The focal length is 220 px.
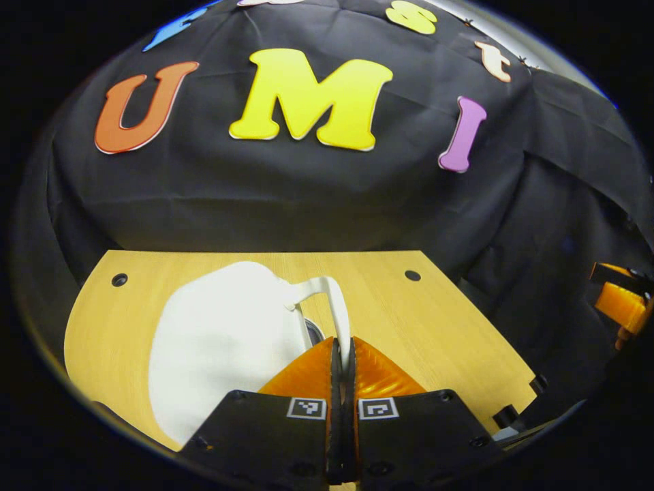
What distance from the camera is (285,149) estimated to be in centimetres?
43.9

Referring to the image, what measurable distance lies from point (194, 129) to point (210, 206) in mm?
222

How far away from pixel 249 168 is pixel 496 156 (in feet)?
2.600

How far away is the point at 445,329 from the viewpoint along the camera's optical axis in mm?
427

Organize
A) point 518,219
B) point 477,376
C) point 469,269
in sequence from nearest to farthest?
1. point 477,376
2. point 518,219
3. point 469,269

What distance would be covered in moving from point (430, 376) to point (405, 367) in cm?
6.0

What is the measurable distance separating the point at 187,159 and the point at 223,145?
0.320 ft

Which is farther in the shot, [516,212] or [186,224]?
[516,212]

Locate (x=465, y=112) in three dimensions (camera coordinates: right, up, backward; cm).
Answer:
(40.5, 46.7, -43.1)

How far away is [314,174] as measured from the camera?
488mm

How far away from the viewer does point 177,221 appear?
0.468m

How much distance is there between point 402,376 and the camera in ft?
0.273

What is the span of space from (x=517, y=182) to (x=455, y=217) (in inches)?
14.69

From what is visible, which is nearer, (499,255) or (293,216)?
(293,216)

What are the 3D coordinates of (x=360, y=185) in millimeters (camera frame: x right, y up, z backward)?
(84, 175, -527)

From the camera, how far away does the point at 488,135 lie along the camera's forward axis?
47.4 cm

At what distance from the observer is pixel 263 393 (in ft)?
0.215

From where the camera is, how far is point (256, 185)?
0.473 m

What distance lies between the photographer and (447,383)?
29.6cm

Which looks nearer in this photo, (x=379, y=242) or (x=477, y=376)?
(x=477, y=376)

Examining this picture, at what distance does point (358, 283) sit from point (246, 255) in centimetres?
31.2

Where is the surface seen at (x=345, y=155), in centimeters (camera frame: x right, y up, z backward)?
(4.1, 24.6, -47.6)

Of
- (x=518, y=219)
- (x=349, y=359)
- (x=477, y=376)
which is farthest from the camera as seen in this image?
(x=518, y=219)
